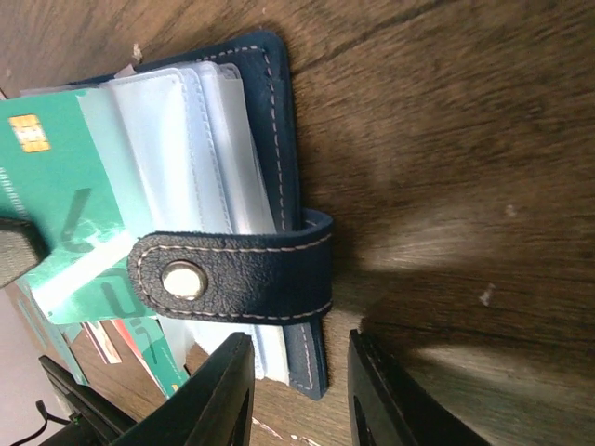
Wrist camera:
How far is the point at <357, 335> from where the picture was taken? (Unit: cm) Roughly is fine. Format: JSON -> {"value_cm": 9}
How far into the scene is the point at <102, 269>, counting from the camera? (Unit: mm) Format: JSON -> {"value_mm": 133}
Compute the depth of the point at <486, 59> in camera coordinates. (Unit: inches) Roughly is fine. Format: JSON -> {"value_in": 2}
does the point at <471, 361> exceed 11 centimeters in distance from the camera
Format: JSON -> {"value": false}
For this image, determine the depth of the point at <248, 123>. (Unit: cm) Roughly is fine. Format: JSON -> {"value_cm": 8}
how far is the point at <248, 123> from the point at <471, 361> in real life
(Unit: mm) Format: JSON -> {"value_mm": 70}
